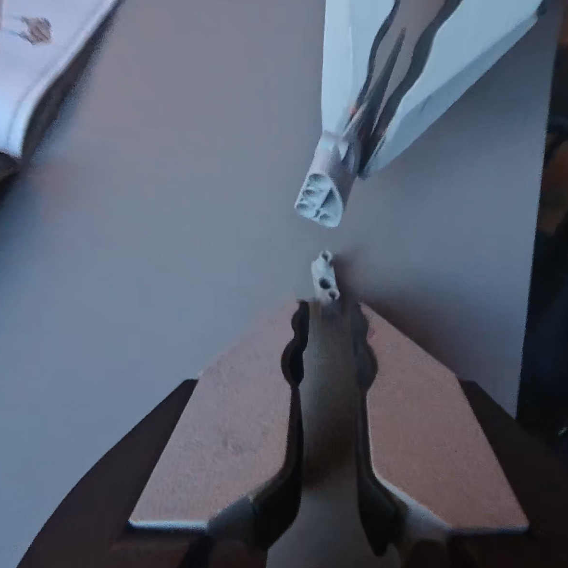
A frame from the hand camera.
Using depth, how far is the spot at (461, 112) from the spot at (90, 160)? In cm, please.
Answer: Just about 17.8 cm.
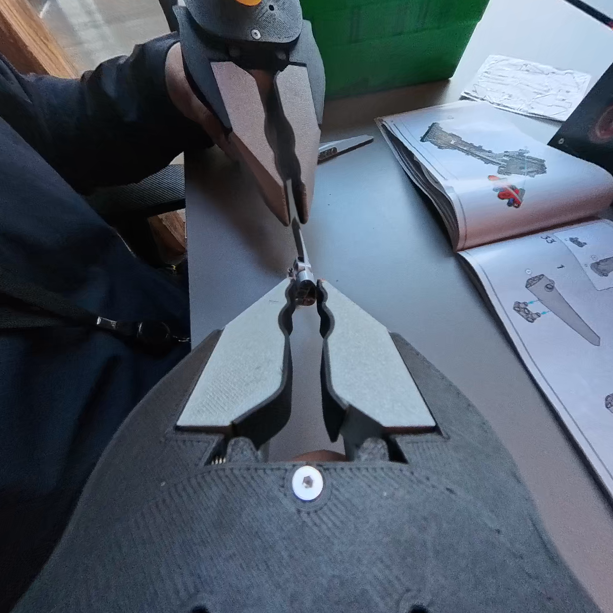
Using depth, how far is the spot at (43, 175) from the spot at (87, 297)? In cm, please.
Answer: Just about 10.9 cm.
